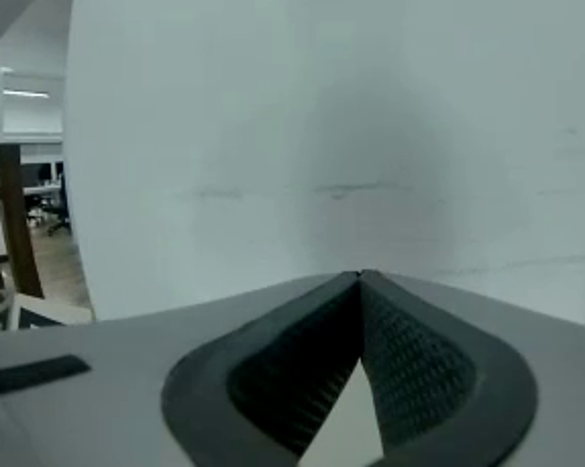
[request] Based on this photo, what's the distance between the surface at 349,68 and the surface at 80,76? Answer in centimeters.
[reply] 94.6cm
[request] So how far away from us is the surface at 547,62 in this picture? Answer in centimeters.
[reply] 31.3cm
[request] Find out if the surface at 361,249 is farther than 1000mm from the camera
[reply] No
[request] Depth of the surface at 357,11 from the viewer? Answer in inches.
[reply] 16.7in
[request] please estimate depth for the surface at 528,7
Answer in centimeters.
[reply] 29.3cm
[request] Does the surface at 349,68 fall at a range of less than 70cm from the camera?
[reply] Yes
